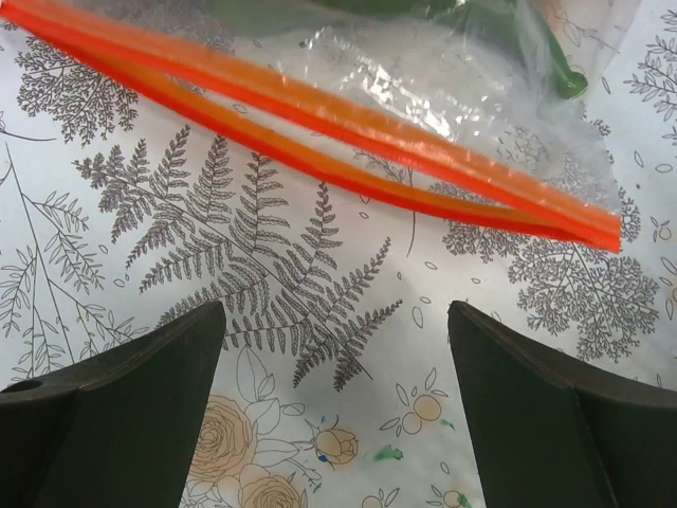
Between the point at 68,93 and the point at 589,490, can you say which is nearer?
the point at 589,490

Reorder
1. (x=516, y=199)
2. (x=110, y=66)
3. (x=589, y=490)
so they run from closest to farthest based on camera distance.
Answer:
(x=589, y=490) < (x=516, y=199) < (x=110, y=66)

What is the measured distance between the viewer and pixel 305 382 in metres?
0.186

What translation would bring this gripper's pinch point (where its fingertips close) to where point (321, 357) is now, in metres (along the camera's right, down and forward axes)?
(-0.007, 0.025, 0.036)

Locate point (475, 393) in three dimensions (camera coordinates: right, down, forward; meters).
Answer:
(0.040, 0.039, 0.120)

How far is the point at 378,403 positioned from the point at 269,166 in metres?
0.117

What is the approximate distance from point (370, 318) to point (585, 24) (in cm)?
16.5

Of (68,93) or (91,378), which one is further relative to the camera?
(68,93)

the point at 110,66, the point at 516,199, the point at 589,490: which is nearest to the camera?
the point at 589,490

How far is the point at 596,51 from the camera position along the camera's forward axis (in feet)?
0.612

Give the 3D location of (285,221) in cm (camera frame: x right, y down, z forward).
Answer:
(-2.4, -1.6, 18.6)

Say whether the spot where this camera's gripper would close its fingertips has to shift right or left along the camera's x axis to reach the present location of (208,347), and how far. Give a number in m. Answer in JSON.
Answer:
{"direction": "left", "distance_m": 0.041}

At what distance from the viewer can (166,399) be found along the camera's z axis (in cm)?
10.2

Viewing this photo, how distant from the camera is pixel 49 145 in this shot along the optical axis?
185mm

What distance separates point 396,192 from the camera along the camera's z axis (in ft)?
0.607

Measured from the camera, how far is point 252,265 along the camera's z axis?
0.609 ft

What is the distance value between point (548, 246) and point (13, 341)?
0.245 m

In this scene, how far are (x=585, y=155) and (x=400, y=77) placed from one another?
0.298 ft

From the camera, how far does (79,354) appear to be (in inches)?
7.29

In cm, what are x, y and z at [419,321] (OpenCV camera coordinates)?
(3.6, 2.8, 18.6)

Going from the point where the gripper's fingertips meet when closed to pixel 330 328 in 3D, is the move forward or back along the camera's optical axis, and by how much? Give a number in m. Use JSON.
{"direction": "forward", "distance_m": 0.036}

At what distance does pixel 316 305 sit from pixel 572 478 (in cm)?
12.6

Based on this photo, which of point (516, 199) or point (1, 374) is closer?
point (516, 199)

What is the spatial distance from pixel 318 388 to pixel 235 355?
40mm

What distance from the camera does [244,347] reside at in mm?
185

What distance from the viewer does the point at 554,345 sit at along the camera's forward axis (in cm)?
18.6

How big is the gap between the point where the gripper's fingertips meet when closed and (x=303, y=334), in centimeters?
4.2
